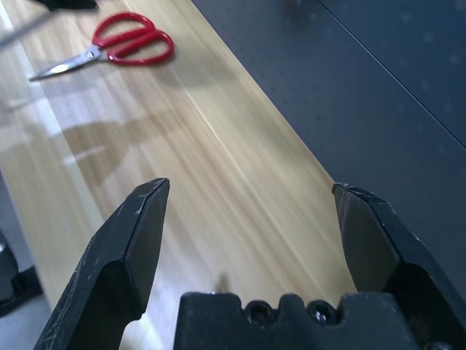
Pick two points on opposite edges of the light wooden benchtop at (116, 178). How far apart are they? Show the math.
True span ≈ 27.9 cm
Endpoints: (15, 206), (293, 132)
Apparent span = √((293 − 15)² + (206 − 132)²) = 288 px
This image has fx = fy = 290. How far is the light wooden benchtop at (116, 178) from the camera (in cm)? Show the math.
Depth = focal length × true span / apparent span = 290 × 27.9 / 288 = 28.1 cm
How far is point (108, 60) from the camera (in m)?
0.326
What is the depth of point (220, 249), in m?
0.244
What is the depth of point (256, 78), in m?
0.366
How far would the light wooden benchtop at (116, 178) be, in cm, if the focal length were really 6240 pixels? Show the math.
Depth = focal length × true span / apparent span = 6240 × 27.9 / 288 = 604.5 cm
